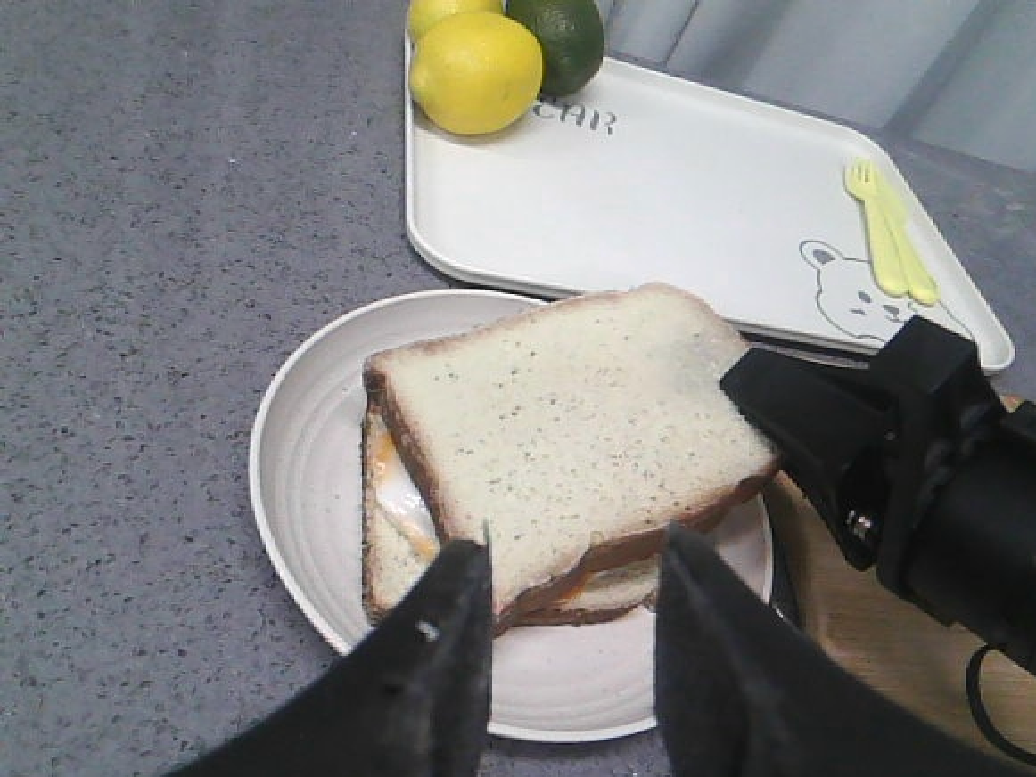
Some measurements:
| the top bread @ (564, 428) physical width (cm) | 13.4 |
| lens-to-shallow white dish @ (567, 685) distance (cm) | 29.7 |
| the lemon @ (476, 63) observed depth (cm) | 46.7 |
